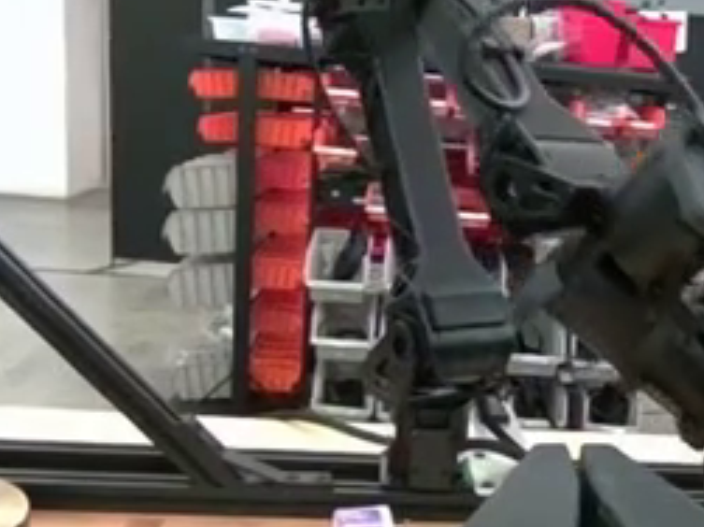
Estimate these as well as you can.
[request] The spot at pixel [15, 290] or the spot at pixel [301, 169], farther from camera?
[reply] spot at pixel [301, 169]
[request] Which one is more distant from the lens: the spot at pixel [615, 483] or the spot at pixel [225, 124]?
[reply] spot at pixel [225, 124]
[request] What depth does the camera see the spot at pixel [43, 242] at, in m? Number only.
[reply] 4.46
